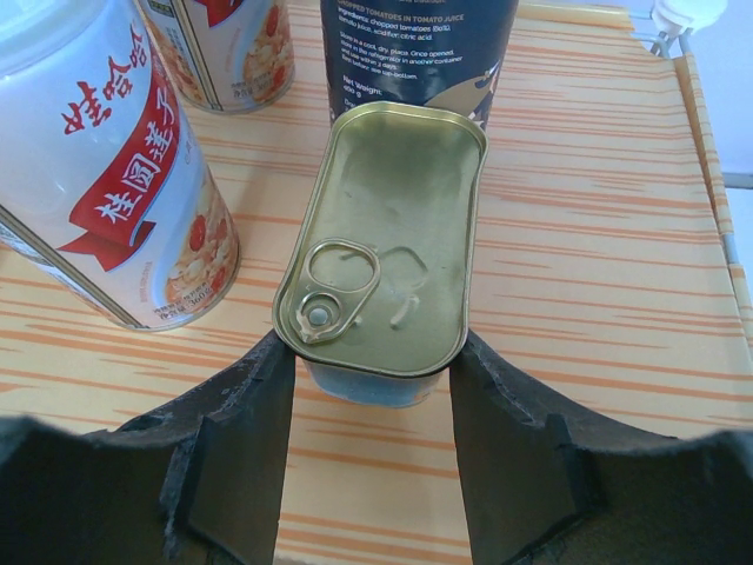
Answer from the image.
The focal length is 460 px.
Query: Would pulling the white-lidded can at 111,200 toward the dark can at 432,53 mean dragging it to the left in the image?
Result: No
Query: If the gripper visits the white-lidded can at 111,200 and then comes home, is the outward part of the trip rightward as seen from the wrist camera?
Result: No
